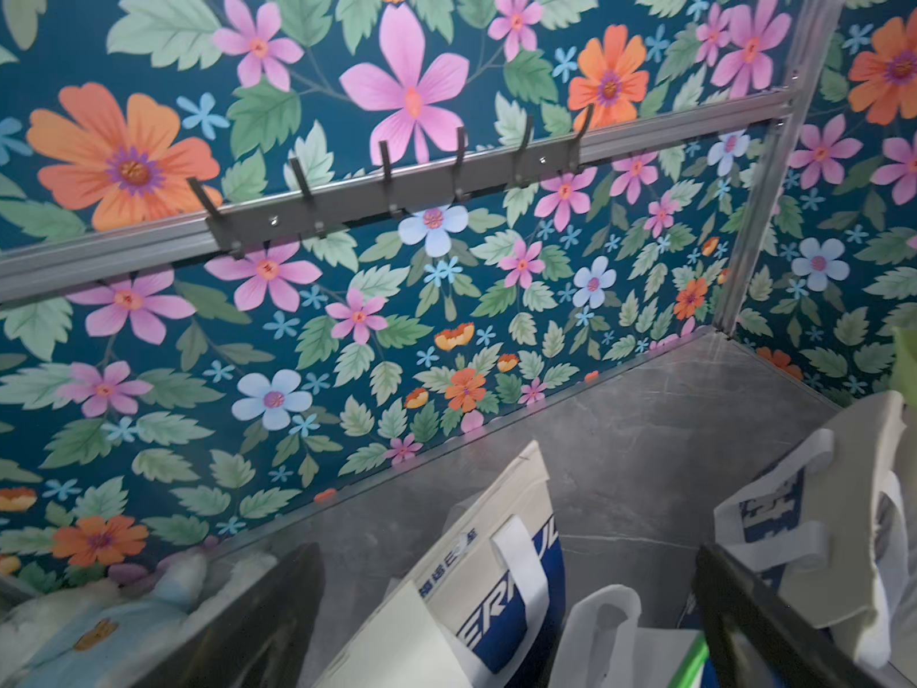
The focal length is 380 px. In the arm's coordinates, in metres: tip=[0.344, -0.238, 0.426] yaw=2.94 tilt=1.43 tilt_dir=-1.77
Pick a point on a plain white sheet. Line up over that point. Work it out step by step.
Plain white sheet: at (388, 637)
Where the gripper would land: below the image
Gap right in the image ≈ -0.086 m
Gap up in the image ≈ 0.048 m
Image right, in the arm's axes = (cos(yaw), sin(yaw)) = (cos(2.94), sin(2.94)) = (-0.980, 0.200)
Image up, in the arm's axes = (-sin(yaw), cos(yaw)) = (-0.200, -0.980)
Move = gap right × image right + gap up × image up = -0.086 × (-0.980, 0.200) + 0.048 × (-0.200, -0.980) = (0.075, -0.064) m
Target = tip + move = (0.344, -0.238) + (0.075, -0.064) = (0.419, -0.302) m
Distance to move = √(0.075² + (-0.064)²) = 0.099 m
Lined up to begin with (within 0.02 m)? 0.099 ≥ 0.02, so no
